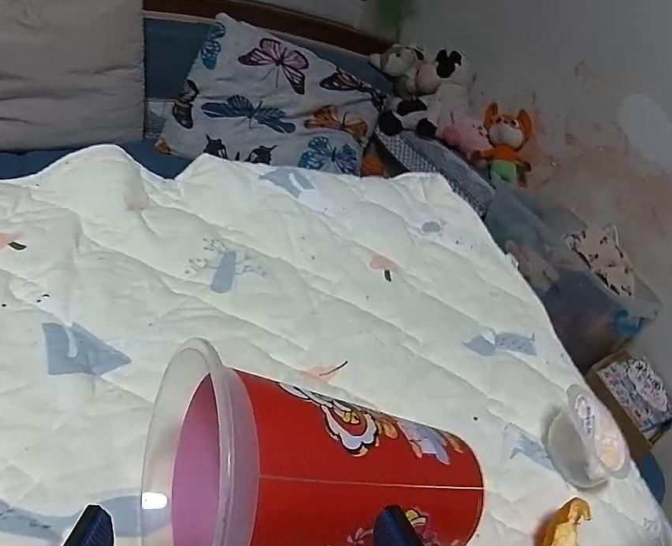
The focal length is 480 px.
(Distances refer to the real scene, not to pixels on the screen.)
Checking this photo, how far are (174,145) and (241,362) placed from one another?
3.857ft

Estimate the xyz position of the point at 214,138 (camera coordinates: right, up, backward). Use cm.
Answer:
(-32.0, 38.8, -129.5)

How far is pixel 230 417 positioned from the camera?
0.375 ft

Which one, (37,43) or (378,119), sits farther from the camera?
(378,119)

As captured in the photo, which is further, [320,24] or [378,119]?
[320,24]

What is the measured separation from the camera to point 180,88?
1338mm

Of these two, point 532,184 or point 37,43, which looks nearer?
point 37,43

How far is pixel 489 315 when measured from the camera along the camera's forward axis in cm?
39.4

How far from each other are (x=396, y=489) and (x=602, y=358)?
3.305 ft

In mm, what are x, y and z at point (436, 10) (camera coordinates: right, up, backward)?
(445, 1072, -1721)

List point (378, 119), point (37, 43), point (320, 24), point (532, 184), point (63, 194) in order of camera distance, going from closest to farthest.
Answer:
point (63, 194), point (37, 43), point (532, 184), point (378, 119), point (320, 24)

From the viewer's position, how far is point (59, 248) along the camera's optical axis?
270mm

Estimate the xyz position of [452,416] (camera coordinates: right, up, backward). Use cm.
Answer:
(7.2, -8.2, -27.5)

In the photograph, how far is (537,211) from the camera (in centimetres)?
114.7

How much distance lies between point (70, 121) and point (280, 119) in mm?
582

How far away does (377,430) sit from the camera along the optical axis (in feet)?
0.487

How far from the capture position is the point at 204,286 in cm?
28.8

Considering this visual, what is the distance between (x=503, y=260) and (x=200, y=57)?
1.174m

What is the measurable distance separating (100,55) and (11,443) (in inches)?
49.41

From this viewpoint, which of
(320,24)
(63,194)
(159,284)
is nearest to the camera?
(159,284)

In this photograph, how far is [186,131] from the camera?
1288 millimetres

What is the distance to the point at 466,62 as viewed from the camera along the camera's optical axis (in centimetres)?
148.6

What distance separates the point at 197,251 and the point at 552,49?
1438mm
